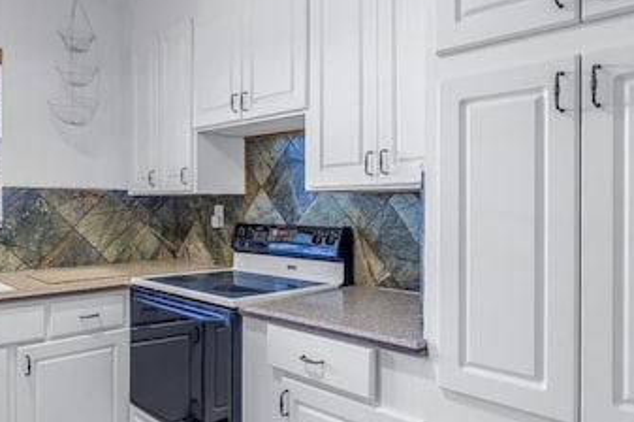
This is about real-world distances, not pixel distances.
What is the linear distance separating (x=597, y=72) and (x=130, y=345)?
7.20 feet

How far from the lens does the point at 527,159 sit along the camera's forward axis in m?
1.26

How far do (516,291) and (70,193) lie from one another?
2595 millimetres

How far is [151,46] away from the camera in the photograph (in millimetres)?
3062

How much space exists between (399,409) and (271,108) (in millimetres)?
1348

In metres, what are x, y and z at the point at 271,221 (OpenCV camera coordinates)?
(-0.23, 0.06, 2.81)

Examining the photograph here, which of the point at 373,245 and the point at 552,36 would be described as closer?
the point at 552,36

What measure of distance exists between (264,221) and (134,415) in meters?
1.13

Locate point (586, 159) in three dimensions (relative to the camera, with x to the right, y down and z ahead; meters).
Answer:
(0.55, -0.10, 1.17)

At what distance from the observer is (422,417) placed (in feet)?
4.73

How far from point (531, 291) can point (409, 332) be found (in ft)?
1.29

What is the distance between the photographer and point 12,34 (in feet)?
9.43

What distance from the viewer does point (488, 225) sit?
51.7 inches

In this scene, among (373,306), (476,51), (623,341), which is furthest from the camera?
(373,306)

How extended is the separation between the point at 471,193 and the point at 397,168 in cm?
57

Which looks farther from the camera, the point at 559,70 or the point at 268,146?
the point at 268,146

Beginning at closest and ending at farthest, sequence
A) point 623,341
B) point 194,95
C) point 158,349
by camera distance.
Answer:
point 623,341
point 158,349
point 194,95

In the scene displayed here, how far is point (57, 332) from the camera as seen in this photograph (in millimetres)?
2329

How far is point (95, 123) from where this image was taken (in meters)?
3.17

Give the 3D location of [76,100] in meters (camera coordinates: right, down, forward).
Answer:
(-1.34, -0.60, 3.05)

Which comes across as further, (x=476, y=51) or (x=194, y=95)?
(x=194, y=95)

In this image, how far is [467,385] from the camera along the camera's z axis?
4.37 feet

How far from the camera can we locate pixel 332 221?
253cm
